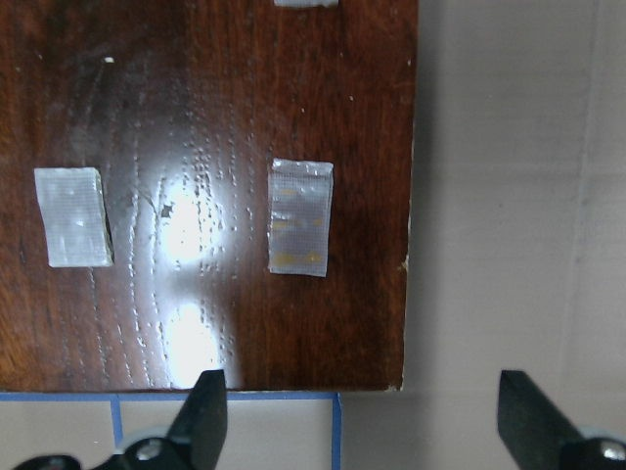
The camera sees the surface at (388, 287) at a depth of 23 centimetres.
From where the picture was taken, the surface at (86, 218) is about 22 centimetres away.
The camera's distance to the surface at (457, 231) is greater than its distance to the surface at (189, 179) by 20 centimetres.
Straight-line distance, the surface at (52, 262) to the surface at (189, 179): 8 centimetres.
